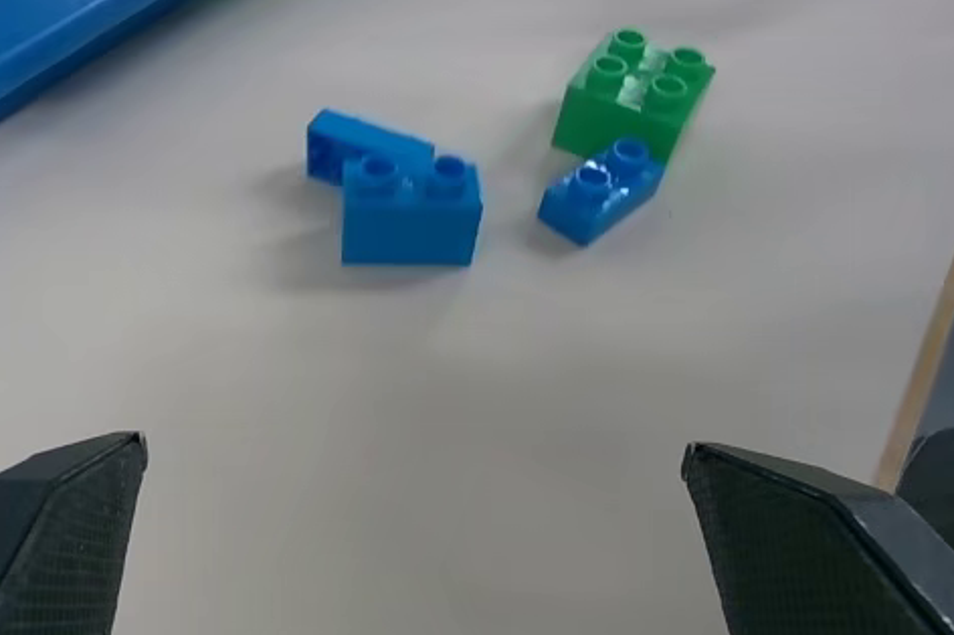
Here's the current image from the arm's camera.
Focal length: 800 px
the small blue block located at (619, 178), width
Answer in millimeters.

17

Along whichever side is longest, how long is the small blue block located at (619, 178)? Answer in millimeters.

29

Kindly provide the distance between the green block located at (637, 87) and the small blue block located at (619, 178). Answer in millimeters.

35

